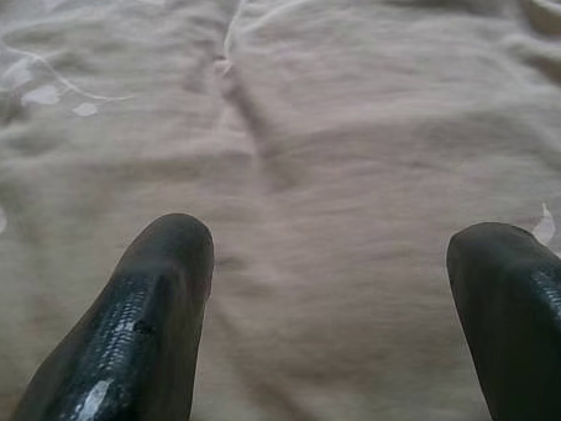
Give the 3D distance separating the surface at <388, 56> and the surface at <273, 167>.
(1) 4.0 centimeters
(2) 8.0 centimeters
(2) 8.0 centimeters
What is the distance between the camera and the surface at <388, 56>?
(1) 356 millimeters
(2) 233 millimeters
(2) 233 millimeters
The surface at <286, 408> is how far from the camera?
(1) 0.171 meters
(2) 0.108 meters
(1) 0.171 meters
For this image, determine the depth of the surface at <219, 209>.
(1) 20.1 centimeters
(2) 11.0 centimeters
(1) 20.1 centimeters
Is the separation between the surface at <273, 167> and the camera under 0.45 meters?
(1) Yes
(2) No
(1) Yes
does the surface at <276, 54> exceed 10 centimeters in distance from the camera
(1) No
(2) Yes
(2) Yes
